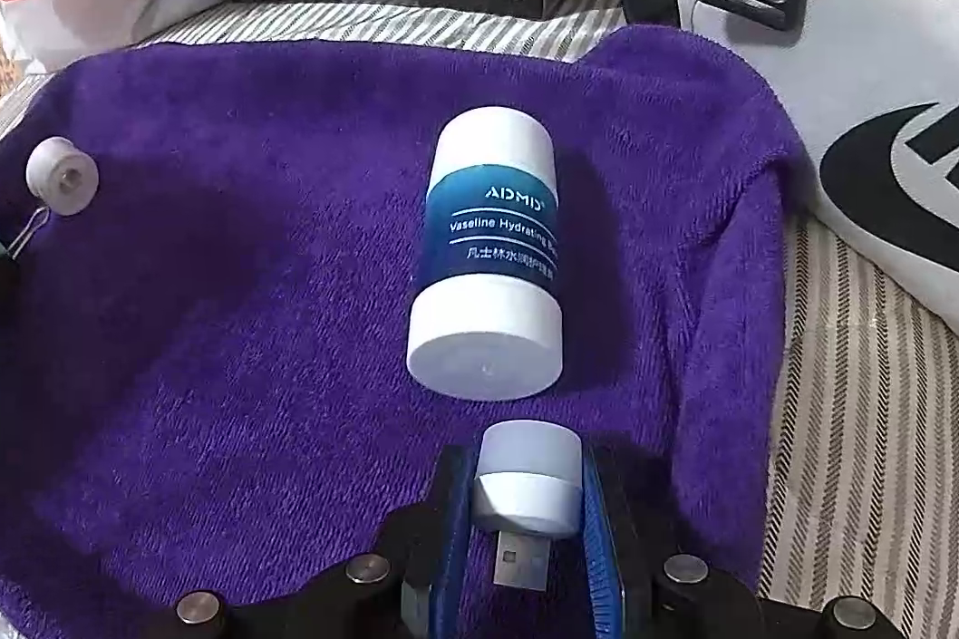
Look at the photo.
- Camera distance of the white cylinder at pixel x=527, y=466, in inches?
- About 4.2 in from the camera.
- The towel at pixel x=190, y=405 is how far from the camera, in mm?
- Estimated at 140 mm.
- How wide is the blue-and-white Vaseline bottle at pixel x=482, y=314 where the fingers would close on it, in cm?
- I'd put it at 3.2 cm.
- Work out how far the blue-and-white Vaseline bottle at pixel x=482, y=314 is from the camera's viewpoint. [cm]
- About 11.4 cm.
